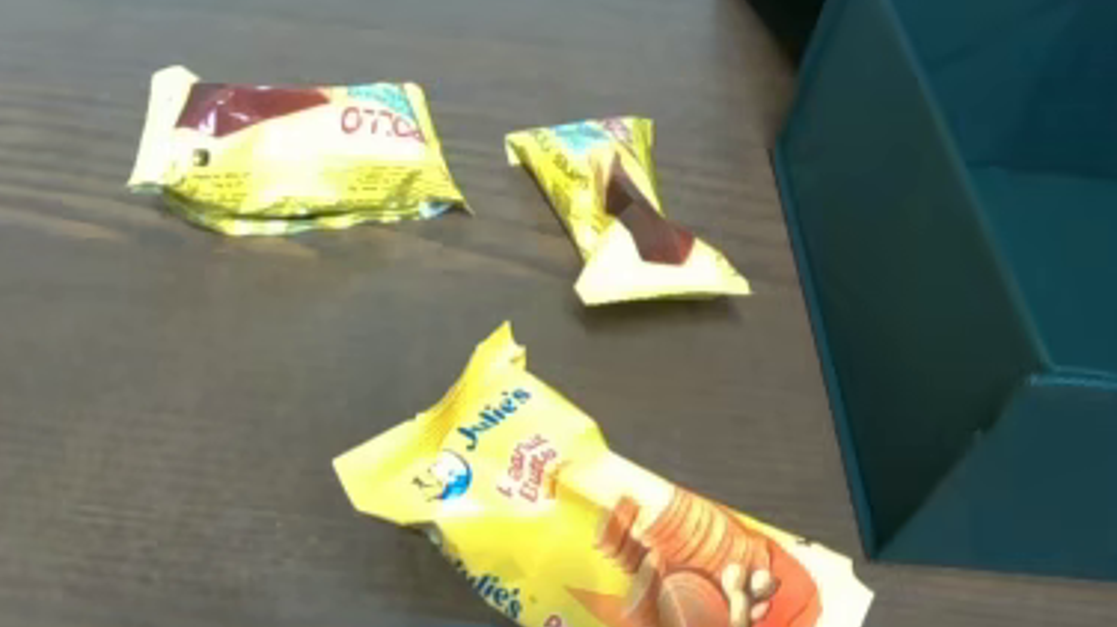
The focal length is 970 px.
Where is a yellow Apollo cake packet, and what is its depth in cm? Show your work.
Position in the image: (268, 156)
Opposite edges: (141, 145), (443, 168)
Size in the image = sqrt((443 - 141)^2 + (168 - 145)^2) = 303 px
True size: about 9.5 cm
Distance = focal length * true size / size in the image = 970 * 9.5 / 303 = 30.4 cm
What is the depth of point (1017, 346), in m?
0.20
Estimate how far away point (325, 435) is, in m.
0.27
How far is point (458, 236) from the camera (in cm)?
32.4
